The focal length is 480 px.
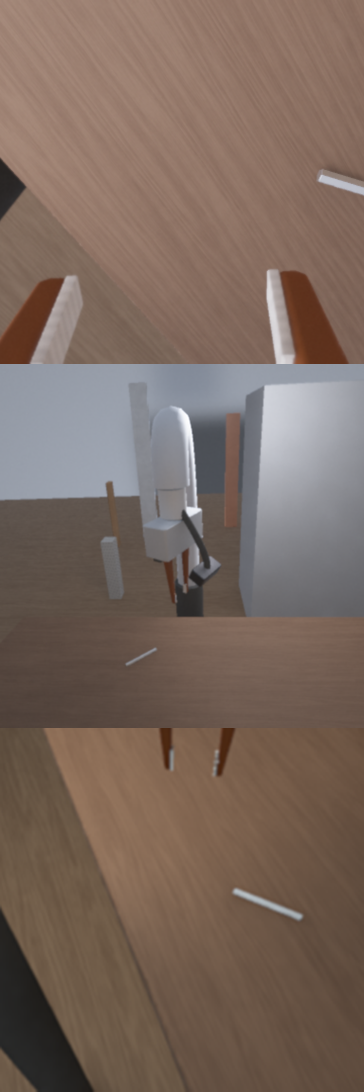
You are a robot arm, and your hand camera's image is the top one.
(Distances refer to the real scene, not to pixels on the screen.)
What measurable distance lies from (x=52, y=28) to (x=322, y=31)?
0.112 metres

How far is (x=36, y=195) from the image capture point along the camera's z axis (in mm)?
244

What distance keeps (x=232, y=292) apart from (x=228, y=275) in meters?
0.012

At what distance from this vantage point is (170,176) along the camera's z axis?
0.762ft

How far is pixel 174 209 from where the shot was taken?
241 mm

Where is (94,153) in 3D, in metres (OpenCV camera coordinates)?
(-0.041, -0.014, 0.230)

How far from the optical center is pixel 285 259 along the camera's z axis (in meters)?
0.249

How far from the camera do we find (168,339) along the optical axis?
283 mm

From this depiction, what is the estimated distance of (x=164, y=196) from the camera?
0.238m

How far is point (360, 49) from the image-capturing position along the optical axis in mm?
196

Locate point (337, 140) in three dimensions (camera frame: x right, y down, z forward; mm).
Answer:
(72, -19, 216)

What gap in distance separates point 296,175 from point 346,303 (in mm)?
87

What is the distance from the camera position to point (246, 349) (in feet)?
0.926

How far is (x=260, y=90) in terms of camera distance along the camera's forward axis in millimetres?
208

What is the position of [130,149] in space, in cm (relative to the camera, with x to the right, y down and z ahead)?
(-2.4, -1.5, 22.7)

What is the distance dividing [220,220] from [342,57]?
9.7 cm
